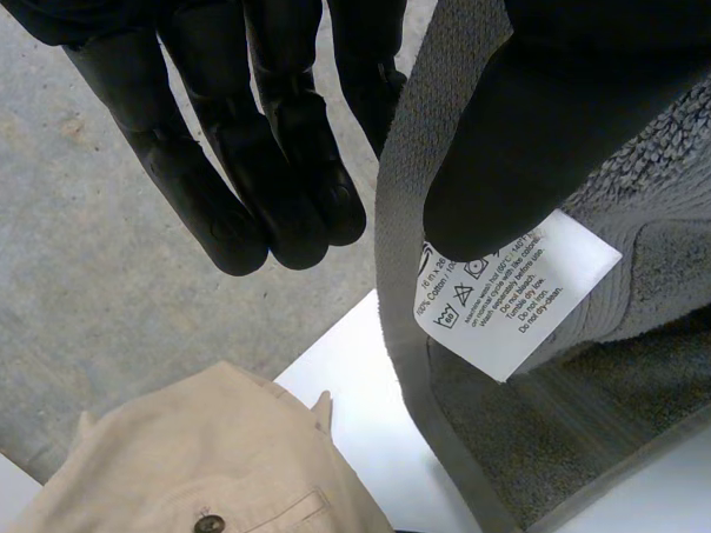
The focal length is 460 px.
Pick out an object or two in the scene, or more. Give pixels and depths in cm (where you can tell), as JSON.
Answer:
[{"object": "trousers", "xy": [208, 471], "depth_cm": 28.9}, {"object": "towel", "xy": [666, 224]}]

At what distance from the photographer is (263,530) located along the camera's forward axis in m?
0.240

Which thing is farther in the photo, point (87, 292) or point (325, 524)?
point (87, 292)

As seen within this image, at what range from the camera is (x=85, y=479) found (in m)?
0.283

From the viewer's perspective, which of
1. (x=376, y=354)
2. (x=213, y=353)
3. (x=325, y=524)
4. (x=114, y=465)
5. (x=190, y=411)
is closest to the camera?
(x=325, y=524)

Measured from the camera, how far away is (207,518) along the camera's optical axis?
0.251 metres

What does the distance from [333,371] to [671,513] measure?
0.357 meters

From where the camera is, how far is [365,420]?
0.419 metres

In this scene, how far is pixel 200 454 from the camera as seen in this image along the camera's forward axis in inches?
12.18

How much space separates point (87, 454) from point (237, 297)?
1.101ft

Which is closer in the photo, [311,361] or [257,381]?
[257,381]

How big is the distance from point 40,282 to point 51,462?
0.228 meters

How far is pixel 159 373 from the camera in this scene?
60.4 centimetres

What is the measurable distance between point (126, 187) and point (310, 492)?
1.529 ft

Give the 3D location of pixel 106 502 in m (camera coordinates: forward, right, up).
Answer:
(0.269, -0.149, -0.141)

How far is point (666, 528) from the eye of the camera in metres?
0.235

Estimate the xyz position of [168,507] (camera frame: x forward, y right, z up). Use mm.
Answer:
(262, -108, -140)

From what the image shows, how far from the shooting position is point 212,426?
34.3 centimetres
